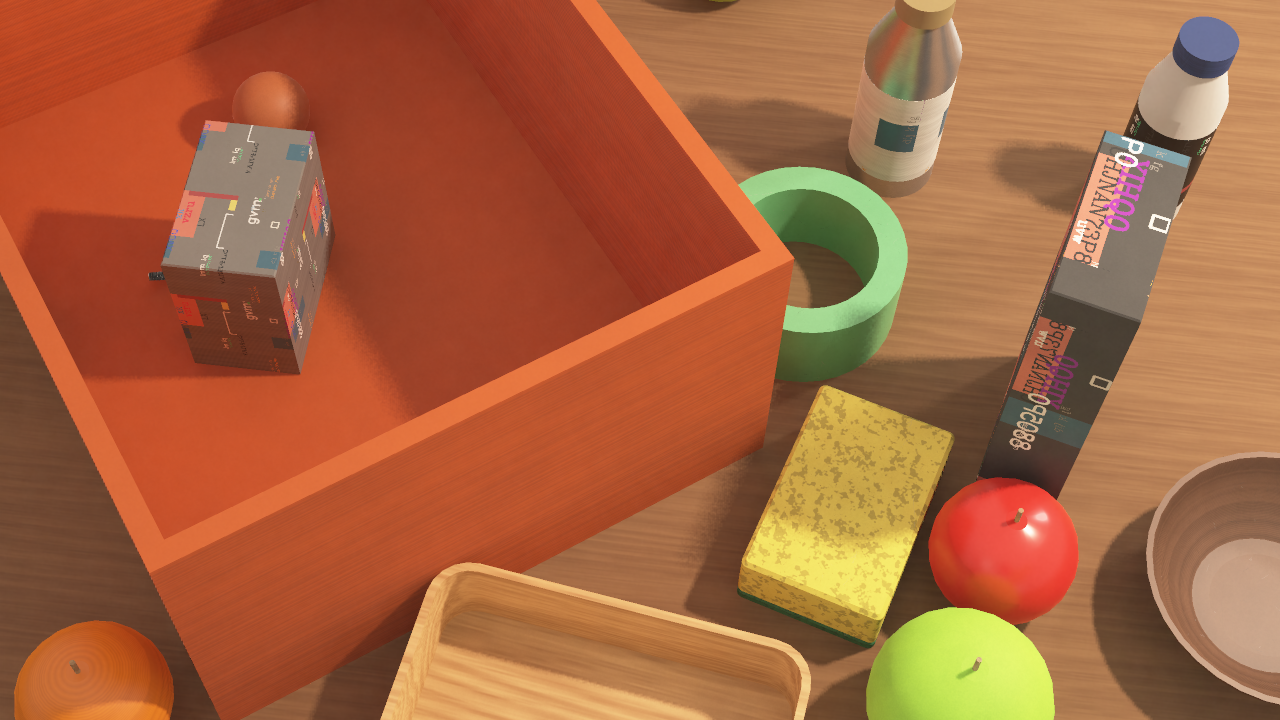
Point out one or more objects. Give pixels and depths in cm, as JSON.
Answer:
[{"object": "box", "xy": [250, 247], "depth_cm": 87.7}, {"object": "bottle", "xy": [904, 97], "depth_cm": 94.6}]

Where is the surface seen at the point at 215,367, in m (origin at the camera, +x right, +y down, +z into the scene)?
(-0.222, 0.004, 0.947)

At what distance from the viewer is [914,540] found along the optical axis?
2.855ft

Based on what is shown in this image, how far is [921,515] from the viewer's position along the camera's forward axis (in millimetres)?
873

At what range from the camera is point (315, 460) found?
3.016 ft

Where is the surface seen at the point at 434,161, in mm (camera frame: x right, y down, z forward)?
(-116, -112, 1021)

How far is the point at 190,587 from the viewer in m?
0.73

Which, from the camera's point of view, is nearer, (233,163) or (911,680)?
(911,680)

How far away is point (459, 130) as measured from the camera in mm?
1034

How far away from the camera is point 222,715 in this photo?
2.741 feet

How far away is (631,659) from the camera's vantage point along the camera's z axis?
0.87 metres

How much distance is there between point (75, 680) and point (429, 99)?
40.6cm

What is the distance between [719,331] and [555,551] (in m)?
0.16

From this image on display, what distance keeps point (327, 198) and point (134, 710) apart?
0.978 ft

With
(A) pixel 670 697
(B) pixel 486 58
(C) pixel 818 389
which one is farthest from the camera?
(B) pixel 486 58

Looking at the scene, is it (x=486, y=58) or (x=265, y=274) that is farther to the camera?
(x=486, y=58)

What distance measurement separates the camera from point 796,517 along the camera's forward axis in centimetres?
87.0

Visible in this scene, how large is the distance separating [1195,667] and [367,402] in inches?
17.07
